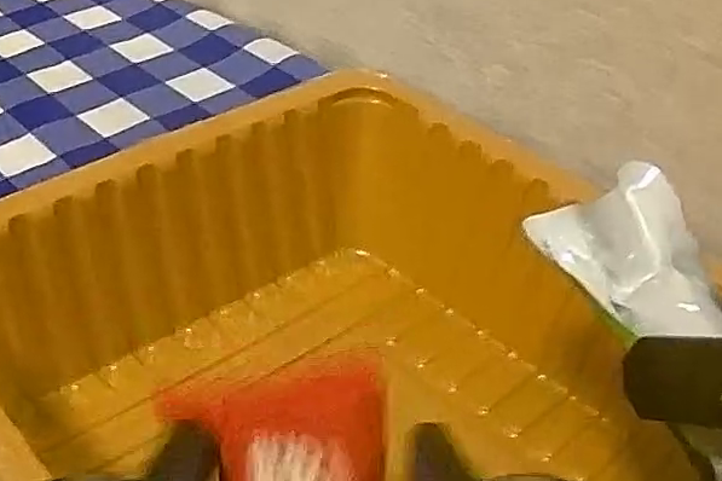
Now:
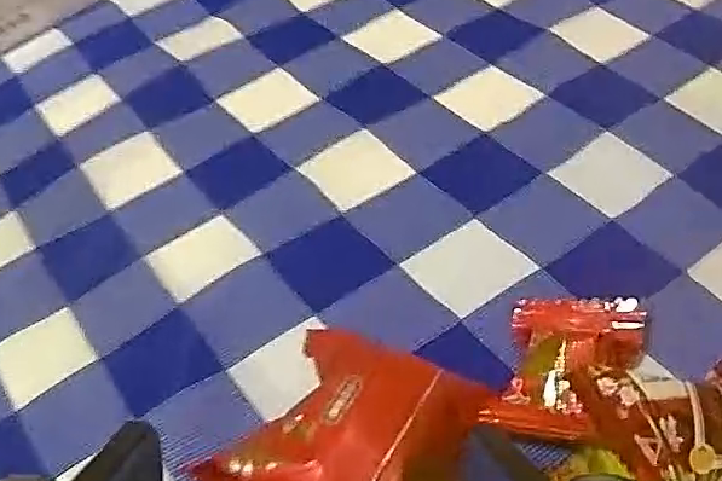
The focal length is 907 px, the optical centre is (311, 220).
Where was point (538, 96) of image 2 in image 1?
out of view
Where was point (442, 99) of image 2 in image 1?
out of view
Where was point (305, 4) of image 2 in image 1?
out of view
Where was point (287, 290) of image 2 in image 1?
out of view
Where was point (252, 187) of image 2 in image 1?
out of view
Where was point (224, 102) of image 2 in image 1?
out of view
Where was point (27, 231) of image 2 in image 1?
out of view
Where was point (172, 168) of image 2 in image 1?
out of view
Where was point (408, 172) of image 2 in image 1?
out of view
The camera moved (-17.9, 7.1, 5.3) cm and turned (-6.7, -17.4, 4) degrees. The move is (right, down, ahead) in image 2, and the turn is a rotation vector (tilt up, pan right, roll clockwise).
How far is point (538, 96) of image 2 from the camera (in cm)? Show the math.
Match in image 1: out of view, so can't triangulate
Depth ≈ 29.0 cm
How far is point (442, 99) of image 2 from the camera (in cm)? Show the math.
Match in image 1: out of view, so can't triangulate
Depth ≈ 29.8 cm
